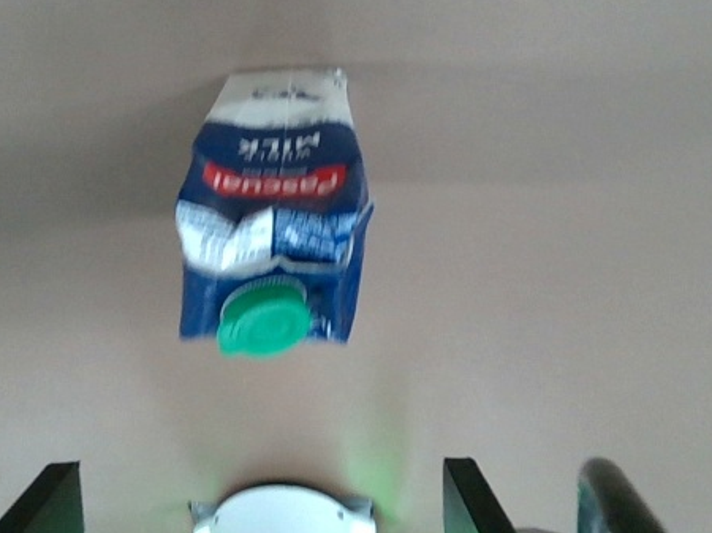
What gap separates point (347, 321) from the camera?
25.7cm

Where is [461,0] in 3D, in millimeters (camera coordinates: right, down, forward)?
(60, -153, 351)

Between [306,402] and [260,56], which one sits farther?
[306,402]

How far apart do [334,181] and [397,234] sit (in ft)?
0.690

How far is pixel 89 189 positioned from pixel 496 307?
31.2 centimetres

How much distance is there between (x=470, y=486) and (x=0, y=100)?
0.376m

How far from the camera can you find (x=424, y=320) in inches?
19.16

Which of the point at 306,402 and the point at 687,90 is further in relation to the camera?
the point at 306,402

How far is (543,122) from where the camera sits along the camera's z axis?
39.7cm

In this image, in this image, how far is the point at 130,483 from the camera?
0.592 m

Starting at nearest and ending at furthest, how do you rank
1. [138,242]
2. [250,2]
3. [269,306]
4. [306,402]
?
[269,306] < [250,2] < [138,242] < [306,402]

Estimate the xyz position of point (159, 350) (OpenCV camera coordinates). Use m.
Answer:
(-0.162, 0.069, 0.494)

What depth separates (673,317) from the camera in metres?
0.494

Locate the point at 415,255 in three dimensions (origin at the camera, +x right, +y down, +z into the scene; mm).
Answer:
(42, -8, 451)

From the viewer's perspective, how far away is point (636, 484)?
2.013ft

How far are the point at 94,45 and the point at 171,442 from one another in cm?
36.1

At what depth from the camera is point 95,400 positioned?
0.525 m

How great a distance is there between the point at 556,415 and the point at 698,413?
0.400ft

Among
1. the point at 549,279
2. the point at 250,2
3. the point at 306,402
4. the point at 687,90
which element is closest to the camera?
the point at 250,2

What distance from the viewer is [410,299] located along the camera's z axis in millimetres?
475

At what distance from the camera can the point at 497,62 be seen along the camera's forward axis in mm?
373

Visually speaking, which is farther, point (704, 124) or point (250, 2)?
point (704, 124)

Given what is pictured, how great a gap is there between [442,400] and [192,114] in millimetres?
319
